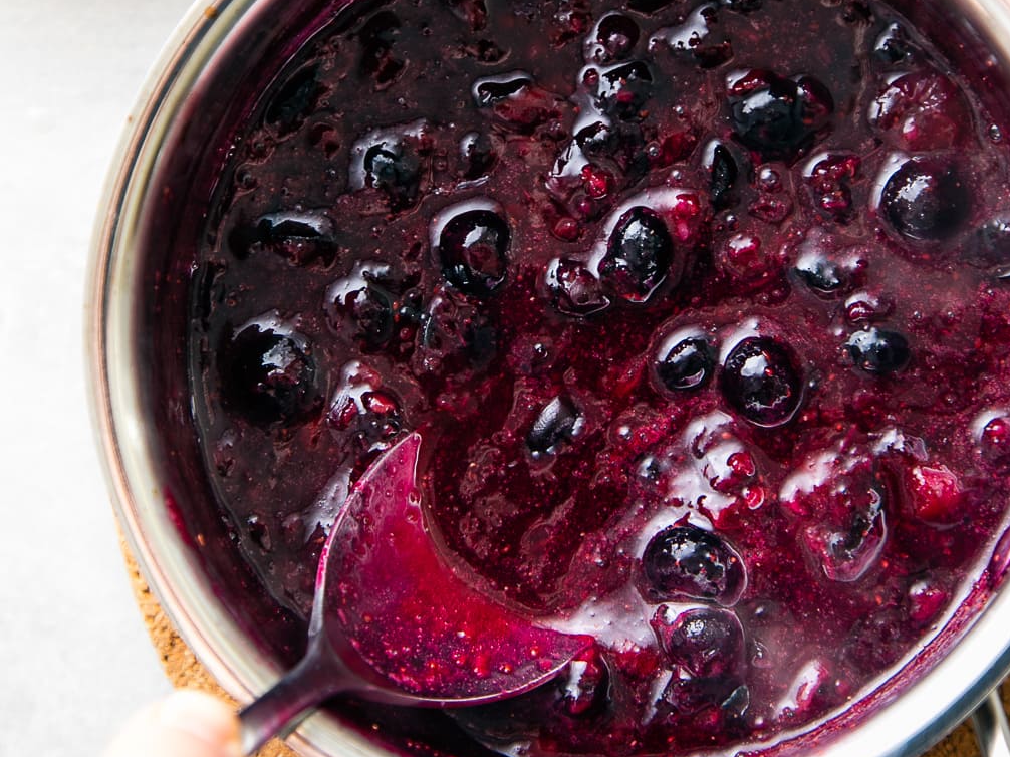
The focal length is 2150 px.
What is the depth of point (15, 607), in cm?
41.4
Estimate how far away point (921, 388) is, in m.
0.336
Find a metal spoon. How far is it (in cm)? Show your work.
Position in the image: (402, 618)
Edges: (239, 716), (578, 637)
Apparent size = √((578 − 239)² + (716 − 637)²) = 348 px
Physical size ≈ 5.4 cm
Depth = focal length × physical size ÷ apparent size = 2150 × 5.4 ÷ 348 = 33.4 cm
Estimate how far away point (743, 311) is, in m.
0.339
